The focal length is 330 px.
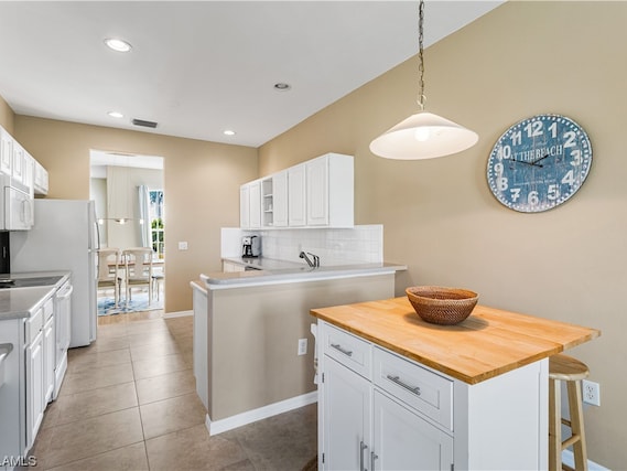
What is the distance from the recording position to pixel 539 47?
1899 millimetres

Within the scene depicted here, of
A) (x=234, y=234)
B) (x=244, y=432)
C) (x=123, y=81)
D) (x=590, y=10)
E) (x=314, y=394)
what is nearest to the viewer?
(x=590, y=10)

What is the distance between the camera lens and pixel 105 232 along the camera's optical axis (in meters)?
7.61

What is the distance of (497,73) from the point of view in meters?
2.12

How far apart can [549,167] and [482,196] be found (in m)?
0.43

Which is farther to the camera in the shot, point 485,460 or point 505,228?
point 505,228

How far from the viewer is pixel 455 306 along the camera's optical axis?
136 centimetres

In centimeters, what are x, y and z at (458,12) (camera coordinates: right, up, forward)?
(96, 147, 216)

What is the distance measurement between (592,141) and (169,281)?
4.96 m

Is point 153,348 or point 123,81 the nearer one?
point 123,81

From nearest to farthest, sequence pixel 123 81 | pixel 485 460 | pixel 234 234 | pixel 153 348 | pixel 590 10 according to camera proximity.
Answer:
pixel 485 460, pixel 590 10, pixel 123 81, pixel 153 348, pixel 234 234

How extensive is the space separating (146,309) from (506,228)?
539 centimetres

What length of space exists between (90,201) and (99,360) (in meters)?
1.71

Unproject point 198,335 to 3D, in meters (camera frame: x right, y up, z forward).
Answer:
(-0.85, -0.75, 2.46)

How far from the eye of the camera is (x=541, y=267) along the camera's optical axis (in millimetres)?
1887

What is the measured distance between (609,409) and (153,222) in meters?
8.63

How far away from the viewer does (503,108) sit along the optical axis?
6.83 ft

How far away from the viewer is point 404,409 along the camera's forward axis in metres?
1.15

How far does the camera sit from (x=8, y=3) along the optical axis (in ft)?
6.80

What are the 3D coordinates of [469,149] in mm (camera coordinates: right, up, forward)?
(1081, 593, 2264)

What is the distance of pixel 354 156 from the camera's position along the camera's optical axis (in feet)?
11.0

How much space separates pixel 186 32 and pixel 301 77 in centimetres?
106

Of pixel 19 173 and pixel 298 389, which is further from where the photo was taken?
pixel 19 173
